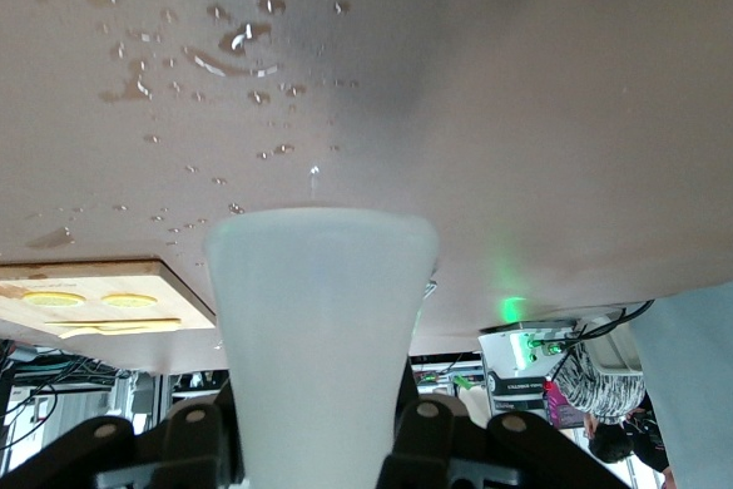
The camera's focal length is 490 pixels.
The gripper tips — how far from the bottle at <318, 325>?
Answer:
1.7 in.
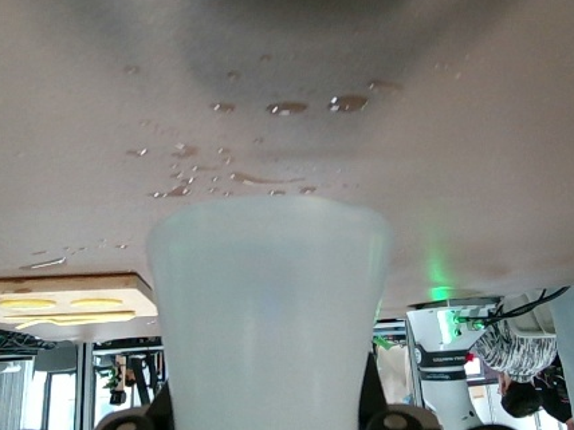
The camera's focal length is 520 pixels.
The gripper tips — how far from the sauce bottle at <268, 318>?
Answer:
1.7 in.
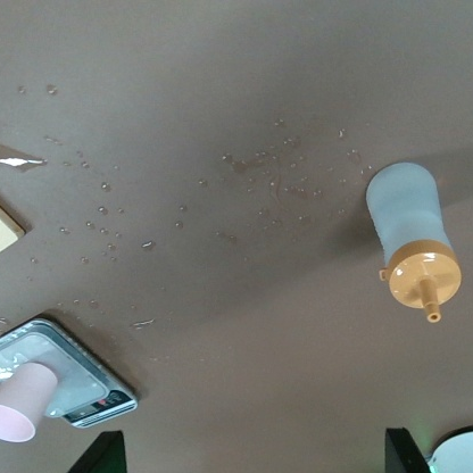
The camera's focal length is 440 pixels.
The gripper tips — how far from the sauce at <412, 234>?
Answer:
9.0 in.
